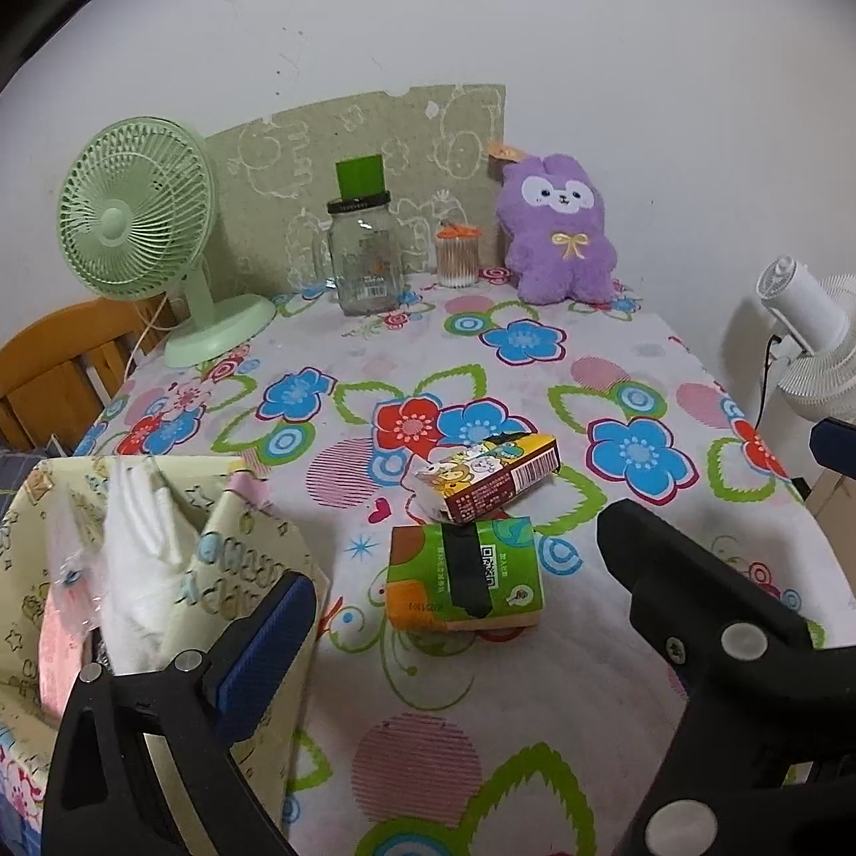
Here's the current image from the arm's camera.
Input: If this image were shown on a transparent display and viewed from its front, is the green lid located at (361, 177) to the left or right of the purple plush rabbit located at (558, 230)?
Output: Left.
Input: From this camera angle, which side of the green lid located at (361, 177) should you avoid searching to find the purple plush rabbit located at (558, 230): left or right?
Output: Left.
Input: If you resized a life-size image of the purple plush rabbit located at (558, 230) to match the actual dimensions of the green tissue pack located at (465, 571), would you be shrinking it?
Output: Yes.
